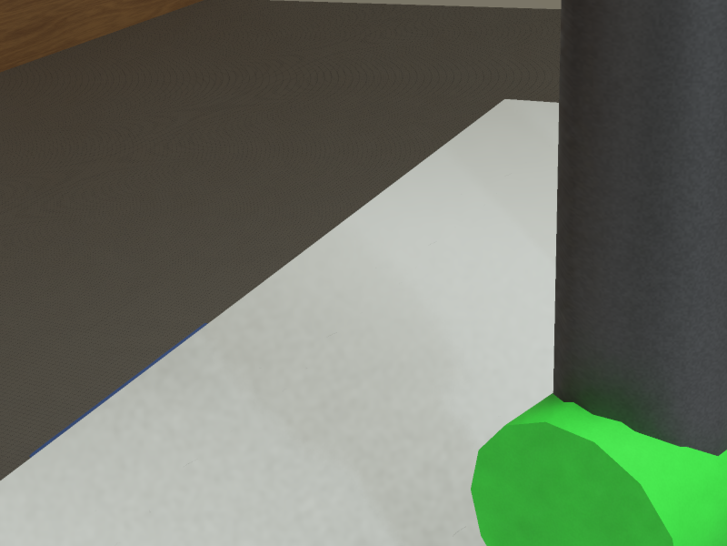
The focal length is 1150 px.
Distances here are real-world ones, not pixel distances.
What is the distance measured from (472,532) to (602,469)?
285 mm

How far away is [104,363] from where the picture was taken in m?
2.282

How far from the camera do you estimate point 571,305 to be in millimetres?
401

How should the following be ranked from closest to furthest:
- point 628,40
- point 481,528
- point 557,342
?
point 628,40 → point 557,342 → point 481,528

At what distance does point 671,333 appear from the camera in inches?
15.01

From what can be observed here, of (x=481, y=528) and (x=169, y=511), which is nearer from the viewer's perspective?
(x=481, y=528)

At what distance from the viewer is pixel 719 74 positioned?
0.344m

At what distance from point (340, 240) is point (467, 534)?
459 millimetres

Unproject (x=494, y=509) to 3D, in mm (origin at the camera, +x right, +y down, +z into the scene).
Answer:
(50, 90, 440)

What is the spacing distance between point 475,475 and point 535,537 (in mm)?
32

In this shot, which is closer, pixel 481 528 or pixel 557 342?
pixel 557 342

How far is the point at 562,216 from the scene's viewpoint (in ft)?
1.300

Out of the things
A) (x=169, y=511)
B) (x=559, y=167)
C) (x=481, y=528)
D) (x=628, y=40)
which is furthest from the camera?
(x=169, y=511)

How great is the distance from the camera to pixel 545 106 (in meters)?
1.423

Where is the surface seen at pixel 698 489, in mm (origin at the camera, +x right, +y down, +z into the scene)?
(115, 74, 396)

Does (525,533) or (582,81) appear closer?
(582,81)

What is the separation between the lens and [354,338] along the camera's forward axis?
2.936 ft

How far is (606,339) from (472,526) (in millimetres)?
306

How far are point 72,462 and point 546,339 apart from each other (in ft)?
1.171

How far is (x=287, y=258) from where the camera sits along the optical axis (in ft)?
8.830

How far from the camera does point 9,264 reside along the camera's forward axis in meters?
2.784

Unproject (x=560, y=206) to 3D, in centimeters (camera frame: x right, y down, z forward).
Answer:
(6.8, -2.3, 39.9)

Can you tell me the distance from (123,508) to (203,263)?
79.19 inches
